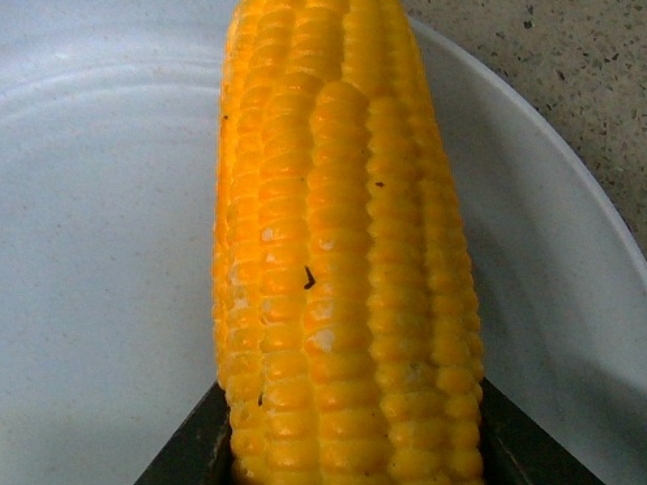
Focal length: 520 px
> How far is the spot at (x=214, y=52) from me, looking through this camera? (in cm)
About 13.5cm
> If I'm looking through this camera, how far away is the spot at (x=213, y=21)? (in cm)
About 13.3cm
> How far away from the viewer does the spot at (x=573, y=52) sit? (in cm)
About 16.5cm
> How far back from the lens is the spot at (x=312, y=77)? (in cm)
About 8.7cm
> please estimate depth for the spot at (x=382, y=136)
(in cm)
About 8.5cm
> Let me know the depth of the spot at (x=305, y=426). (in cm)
About 6.9cm
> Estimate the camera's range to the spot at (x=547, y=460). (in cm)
About 7.1cm
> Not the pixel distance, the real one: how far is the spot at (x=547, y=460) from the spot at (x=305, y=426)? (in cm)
About 3.3cm
